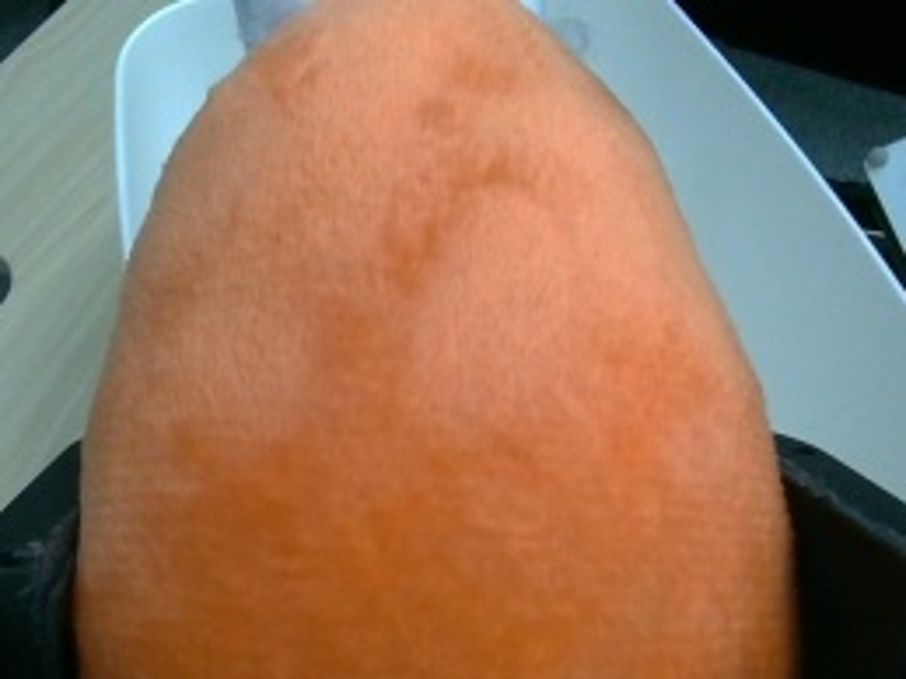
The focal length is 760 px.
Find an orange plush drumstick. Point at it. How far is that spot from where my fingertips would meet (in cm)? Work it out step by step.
Where the fingertips would meet: pixel (432, 470), depth ≈ 11.4 cm
Orange plush drumstick: pixel (435, 600), depth ≈ 6.0 cm
Forward = object depth - fingertip depth = 6.0 - 11.4 = -5.4 cm
Right of the fingertips ≈ -0.4 cm
Down from the fingertips ≈ 0.7 cm
Distance = √(forward² + right² + down²) = √((-5.4)² + (-0.4)² + 0.7²) = 5.5 cm
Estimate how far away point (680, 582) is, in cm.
6.4
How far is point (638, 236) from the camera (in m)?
0.069
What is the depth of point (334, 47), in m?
0.071
